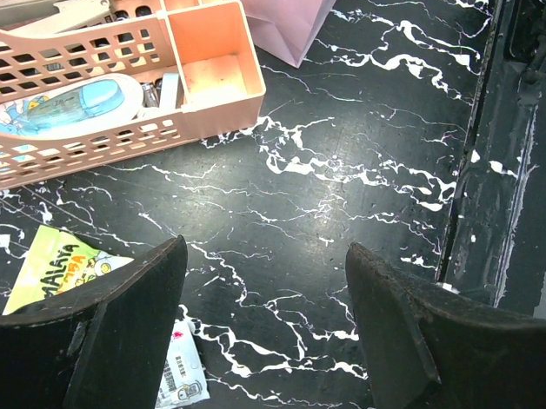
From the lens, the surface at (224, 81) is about 35.8cm away.
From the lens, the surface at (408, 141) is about 38.3cm away.
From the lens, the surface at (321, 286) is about 36.1cm away.
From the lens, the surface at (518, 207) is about 39.4cm away.
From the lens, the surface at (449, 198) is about 38.4cm away.
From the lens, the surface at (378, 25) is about 38.7cm away.
